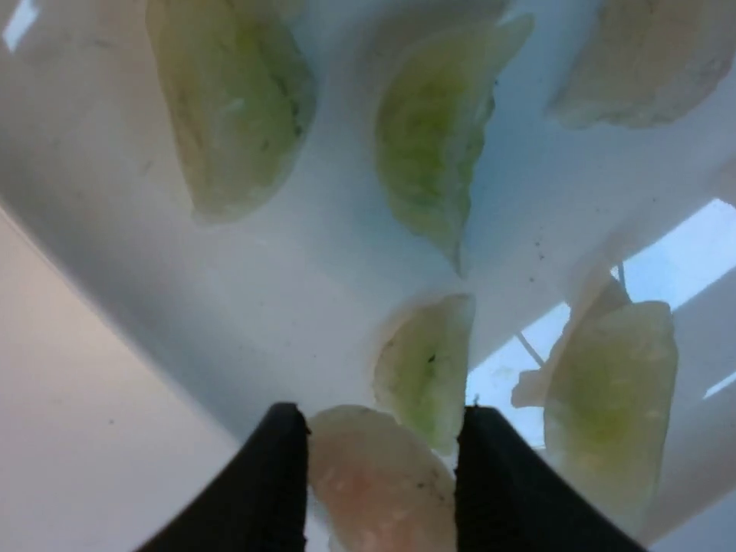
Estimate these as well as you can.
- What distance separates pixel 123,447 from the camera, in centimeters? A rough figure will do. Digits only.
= 18
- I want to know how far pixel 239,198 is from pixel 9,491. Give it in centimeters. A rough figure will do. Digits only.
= 10
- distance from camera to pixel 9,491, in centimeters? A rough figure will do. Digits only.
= 18
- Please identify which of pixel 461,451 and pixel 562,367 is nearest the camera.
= pixel 461,451
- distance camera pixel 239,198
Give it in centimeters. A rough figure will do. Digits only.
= 16
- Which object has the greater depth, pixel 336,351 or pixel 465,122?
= pixel 336,351
